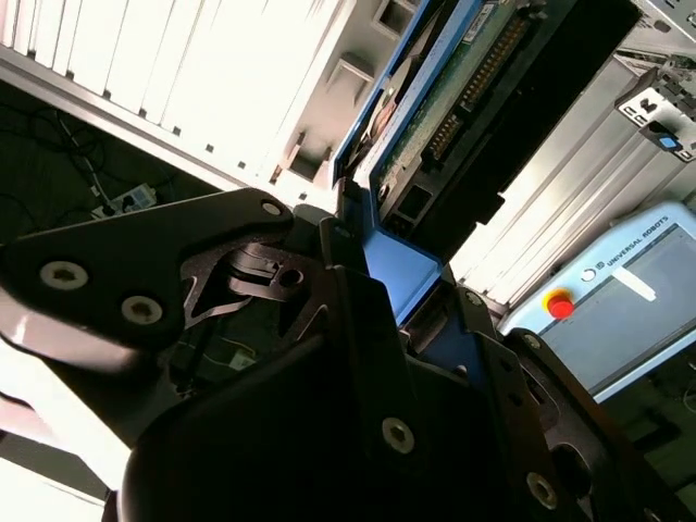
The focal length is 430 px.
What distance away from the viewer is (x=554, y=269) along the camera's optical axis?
55.9cm

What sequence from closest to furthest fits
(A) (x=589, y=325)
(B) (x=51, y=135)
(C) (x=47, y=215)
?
(A) (x=589, y=325)
(B) (x=51, y=135)
(C) (x=47, y=215)

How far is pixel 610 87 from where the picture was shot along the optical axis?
1.458ft

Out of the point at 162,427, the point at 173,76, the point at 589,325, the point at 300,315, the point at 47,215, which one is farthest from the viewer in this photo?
the point at 47,215

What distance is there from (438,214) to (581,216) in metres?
0.470

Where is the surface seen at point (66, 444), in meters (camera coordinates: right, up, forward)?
(-0.046, -0.031, 0.071)

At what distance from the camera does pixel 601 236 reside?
502mm

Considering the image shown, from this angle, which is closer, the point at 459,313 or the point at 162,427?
the point at 162,427

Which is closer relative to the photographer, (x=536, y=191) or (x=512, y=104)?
(x=512, y=104)

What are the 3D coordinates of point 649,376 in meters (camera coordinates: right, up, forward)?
(1.271, -0.495, 1.785)

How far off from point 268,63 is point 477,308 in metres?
0.397

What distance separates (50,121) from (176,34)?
1.137 metres

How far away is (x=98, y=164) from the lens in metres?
1.351

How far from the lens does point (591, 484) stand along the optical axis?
94mm

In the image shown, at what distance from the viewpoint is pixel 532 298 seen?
0.548 meters

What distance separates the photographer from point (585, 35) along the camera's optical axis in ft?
0.342

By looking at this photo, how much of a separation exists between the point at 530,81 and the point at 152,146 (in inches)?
18.36

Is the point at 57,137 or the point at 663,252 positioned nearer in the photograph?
the point at 663,252

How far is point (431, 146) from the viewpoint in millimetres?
127

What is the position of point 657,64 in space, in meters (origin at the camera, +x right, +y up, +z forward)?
(0.259, 0.162, 0.355)

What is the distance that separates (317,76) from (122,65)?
202 millimetres

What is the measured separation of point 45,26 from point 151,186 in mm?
1019

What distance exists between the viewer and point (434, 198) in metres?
0.128
